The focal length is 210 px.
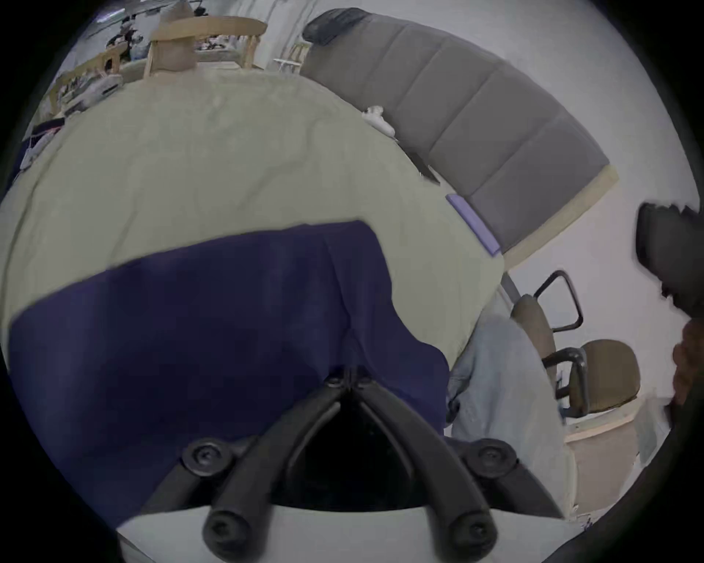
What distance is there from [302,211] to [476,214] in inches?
14.90

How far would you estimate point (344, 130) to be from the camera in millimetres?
373

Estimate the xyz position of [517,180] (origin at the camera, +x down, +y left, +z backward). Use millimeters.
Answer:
(-217, -351, -314)

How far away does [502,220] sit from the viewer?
1.251 feet

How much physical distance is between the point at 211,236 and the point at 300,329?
0.106 m

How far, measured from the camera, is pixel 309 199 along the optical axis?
213 millimetres

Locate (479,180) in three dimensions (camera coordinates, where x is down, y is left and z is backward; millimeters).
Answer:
(-231, -290, -380)

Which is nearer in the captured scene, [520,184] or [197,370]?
[197,370]

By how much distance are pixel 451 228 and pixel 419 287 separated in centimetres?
16.8

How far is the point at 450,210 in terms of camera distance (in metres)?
0.355

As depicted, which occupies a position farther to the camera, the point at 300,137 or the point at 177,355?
the point at 300,137

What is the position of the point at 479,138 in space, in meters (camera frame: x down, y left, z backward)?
(-0.320, -0.282, -0.332)

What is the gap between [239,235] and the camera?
14.8 centimetres

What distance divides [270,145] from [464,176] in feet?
1.365

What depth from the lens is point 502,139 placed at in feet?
0.973

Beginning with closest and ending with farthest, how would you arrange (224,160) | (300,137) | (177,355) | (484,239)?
(177,355) → (224,160) → (300,137) → (484,239)

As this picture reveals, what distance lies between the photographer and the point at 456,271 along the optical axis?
0.272 m

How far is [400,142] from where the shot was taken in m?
0.475

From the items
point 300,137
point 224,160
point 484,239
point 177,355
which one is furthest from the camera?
point 484,239

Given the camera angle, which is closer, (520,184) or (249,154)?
(249,154)

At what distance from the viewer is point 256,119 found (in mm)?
259

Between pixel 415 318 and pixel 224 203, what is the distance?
217 mm

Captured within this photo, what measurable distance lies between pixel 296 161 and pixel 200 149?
0.130 m
